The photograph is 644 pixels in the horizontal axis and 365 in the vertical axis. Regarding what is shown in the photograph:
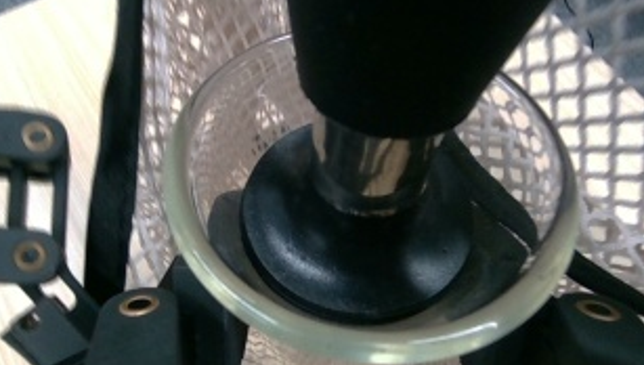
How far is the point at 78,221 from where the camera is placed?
0.33m

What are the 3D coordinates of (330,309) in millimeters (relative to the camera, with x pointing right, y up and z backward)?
(1, -19, -69)

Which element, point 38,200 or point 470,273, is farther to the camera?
point 38,200

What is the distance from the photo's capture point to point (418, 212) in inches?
2.92

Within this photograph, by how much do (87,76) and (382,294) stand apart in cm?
39.0

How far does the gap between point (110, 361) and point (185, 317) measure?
16mm

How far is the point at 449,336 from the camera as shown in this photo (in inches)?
2.52

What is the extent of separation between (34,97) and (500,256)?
0.41 meters

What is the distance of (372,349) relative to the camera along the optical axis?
0.06 m

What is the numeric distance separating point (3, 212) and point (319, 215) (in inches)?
13.89

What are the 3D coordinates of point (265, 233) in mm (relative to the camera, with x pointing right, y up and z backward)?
(-9, -8, -74)

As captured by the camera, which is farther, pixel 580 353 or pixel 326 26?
pixel 580 353

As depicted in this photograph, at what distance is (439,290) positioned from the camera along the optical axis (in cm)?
7.1

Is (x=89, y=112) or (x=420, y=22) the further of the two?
(x=89, y=112)

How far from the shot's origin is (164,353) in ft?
0.20

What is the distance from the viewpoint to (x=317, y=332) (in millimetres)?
64

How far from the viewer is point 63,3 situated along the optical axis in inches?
16.01

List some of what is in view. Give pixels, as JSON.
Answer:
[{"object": "clear glass", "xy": [370, 263]}]
